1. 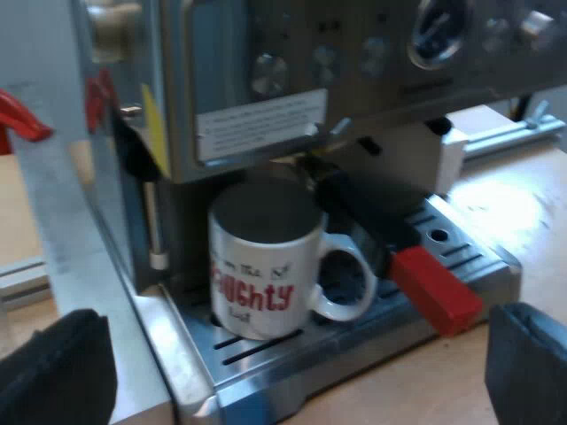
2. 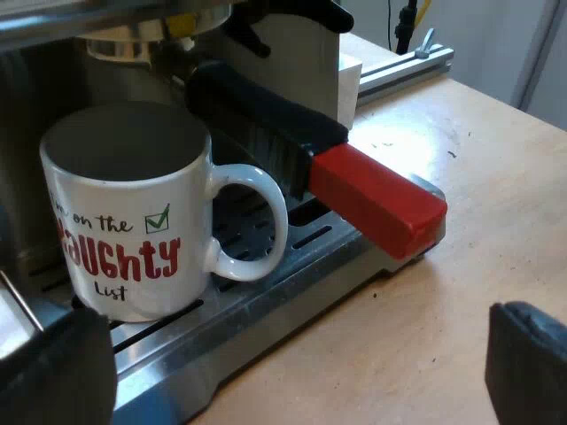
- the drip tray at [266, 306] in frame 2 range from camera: 32.3 cm.
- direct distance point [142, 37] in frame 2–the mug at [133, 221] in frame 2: 8.5 cm.
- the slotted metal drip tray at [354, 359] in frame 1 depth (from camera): 41.6 cm.
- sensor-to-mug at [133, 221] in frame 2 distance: 25.2 cm.
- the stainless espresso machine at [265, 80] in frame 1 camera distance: 25.2 cm.
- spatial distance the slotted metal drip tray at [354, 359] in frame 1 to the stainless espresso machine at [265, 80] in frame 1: 24.5 cm.
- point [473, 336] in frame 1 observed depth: 48.8 cm.
